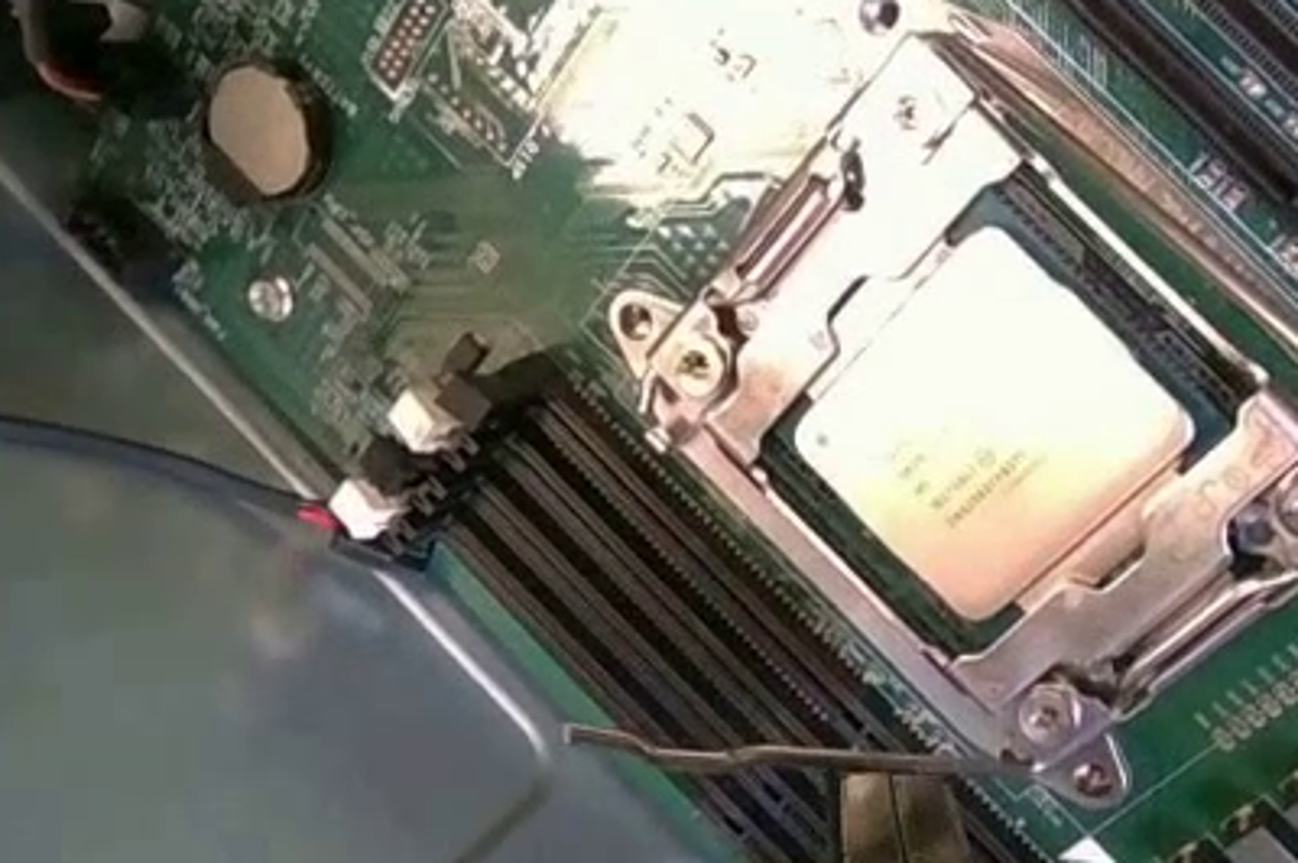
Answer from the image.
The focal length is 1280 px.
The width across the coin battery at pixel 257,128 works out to 0.9 inches.
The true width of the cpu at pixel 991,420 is 1.6 inches.
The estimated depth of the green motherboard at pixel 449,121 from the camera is 7.6 inches.
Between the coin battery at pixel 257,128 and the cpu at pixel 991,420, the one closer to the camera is the cpu.
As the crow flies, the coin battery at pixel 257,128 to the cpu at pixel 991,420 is 4.9 inches.
